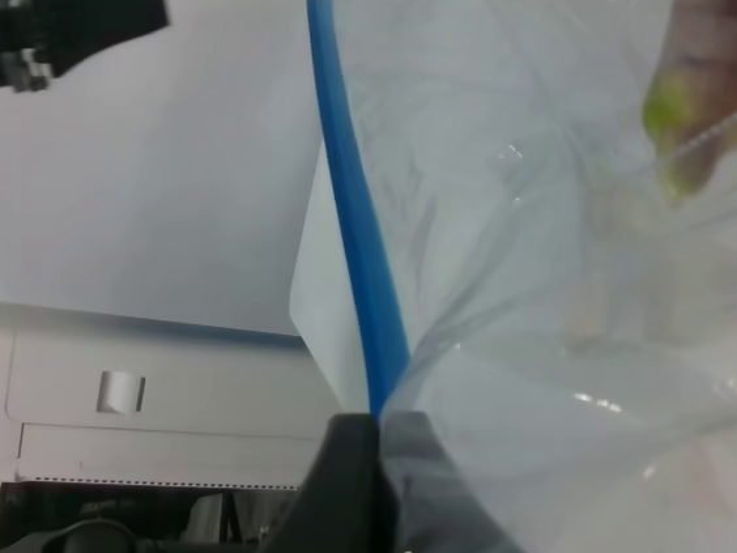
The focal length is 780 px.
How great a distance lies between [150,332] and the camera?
4.463ft

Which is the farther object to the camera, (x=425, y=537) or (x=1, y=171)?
(x=1, y=171)

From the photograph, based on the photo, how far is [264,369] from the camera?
144.7 centimetres

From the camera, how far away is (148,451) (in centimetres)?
146.5

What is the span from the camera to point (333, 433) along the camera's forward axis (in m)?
0.108

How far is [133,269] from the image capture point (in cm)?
85.5

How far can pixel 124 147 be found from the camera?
0.788 meters

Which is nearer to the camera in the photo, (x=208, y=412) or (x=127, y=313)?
(x=127, y=313)

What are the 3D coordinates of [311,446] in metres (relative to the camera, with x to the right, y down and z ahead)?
(-0.112, 0.336, 1.558)

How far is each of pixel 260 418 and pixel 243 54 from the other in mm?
871

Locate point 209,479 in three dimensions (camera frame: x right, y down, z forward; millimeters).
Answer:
(-308, 393, 1531)

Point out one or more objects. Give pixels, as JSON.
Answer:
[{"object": "blue strip", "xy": [356, 238]}]

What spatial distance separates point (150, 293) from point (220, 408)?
0.634m

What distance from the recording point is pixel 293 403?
4.915ft

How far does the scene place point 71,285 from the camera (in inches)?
33.21

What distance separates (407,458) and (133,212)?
2.524 ft

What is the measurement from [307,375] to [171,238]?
68.0 cm
